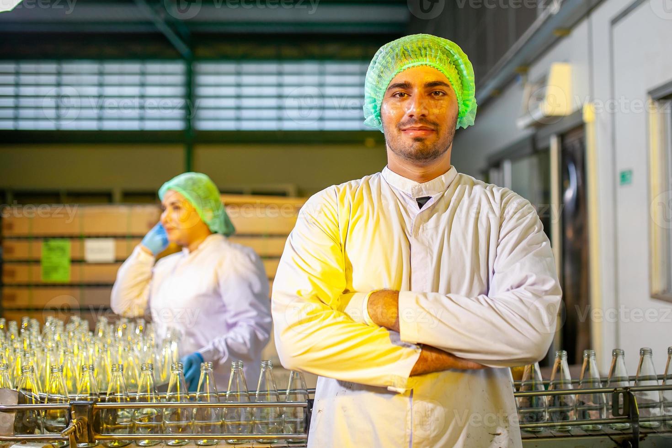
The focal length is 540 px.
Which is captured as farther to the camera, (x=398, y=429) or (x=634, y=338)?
(x=634, y=338)

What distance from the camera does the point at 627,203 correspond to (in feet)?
9.53

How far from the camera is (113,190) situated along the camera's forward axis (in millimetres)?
6824

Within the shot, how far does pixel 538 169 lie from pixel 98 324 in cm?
353

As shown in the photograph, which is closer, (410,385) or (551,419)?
(410,385)

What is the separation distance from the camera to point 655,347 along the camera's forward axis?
8.66 ft

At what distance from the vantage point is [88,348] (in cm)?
178

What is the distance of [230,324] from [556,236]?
8.54 ft

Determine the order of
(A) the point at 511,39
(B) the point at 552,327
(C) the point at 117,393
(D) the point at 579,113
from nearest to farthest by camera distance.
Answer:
1. (B) the point at 552,327
2. (C) the point at 117,393
3. (D) the point at 579,113
4. (A) the point at 511,39

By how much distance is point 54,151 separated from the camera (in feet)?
23.0

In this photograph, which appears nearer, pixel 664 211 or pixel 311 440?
pixel 311 440

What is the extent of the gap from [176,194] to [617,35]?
2.56m

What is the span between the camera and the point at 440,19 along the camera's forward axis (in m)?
6.32

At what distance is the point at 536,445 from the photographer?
1.39 m

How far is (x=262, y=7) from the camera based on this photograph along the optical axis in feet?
22.4

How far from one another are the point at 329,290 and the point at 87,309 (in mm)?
4995

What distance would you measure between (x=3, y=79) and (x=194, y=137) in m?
2.58

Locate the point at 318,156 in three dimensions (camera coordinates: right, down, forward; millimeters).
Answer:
(-234, -896, 7180)

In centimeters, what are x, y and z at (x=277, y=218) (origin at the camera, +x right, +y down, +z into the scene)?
(-57, -6, 525)

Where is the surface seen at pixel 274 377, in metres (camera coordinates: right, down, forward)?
(-0.20, 0.50, 1.77)

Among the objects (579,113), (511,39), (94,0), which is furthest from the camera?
(94,0)

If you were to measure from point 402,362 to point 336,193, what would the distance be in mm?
464

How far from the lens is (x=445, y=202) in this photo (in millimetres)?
1363
